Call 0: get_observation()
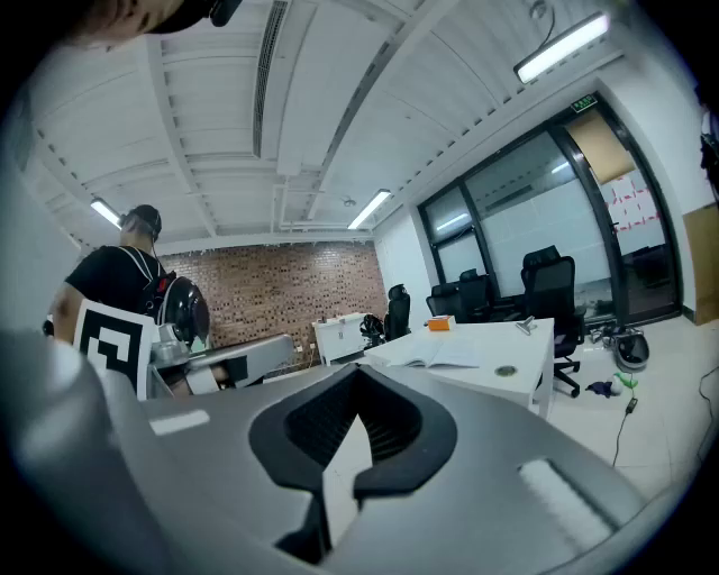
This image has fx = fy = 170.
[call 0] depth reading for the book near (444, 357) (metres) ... 0.56
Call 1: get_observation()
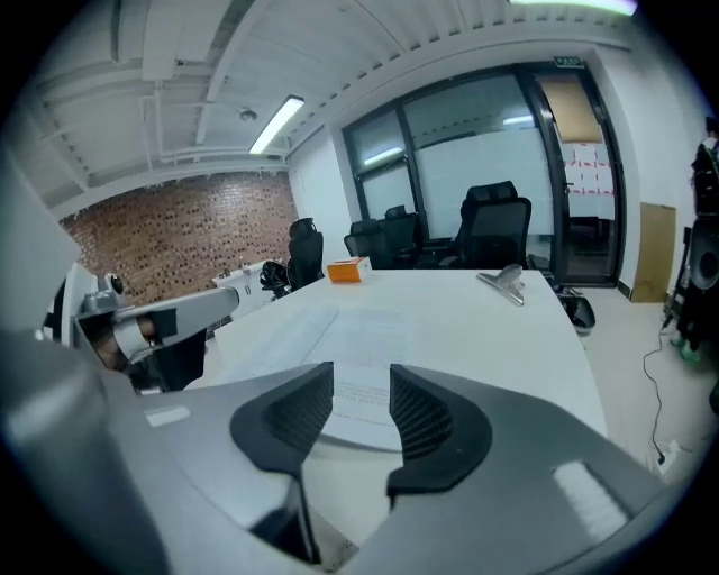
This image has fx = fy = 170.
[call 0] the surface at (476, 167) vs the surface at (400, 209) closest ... surface at (476, 167)
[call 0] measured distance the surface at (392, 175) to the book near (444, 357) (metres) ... 2.74
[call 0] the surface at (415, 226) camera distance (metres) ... 2.90
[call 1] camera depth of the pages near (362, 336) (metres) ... 0.28
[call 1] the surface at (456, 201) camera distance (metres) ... 1.75
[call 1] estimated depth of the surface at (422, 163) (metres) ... 1.79
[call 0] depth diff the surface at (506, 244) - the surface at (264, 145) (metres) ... 0.73
